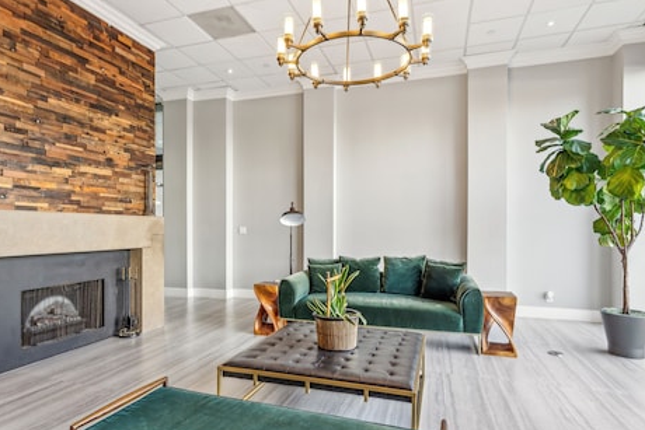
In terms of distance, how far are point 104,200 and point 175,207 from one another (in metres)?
2.78

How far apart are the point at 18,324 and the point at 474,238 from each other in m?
5.27

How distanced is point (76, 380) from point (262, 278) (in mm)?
3818

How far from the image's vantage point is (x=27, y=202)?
11.1 feet

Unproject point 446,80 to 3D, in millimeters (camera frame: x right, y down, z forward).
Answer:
(1809, -1962, 5849)

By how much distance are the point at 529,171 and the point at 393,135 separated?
1.95m

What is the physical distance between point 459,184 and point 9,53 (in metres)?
5.33

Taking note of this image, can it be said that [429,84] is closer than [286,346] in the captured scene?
No

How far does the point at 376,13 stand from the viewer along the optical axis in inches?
170

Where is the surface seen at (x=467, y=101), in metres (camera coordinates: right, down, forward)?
(2.05, -1.60, 5.67)

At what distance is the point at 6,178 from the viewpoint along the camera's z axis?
10.6 feet

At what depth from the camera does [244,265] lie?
267 inches

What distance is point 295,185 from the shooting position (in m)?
6.58

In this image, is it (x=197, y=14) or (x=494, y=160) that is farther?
(x=494, y=160)

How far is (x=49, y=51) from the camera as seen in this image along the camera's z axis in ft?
11.9

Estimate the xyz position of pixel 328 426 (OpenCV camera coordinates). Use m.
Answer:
(0.02, 0.85, 1.52)

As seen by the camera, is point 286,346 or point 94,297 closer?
point 286,346

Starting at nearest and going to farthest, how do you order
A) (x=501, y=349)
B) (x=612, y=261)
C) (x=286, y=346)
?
(x=286, y=346)
(x=501, y=349)
(x=612, y=261)

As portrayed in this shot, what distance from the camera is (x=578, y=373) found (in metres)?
3.35

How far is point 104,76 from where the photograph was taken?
422 centimetres

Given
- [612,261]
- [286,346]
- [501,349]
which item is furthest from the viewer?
[612,261]

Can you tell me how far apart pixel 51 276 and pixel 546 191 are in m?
5.91

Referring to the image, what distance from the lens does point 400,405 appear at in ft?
8.85
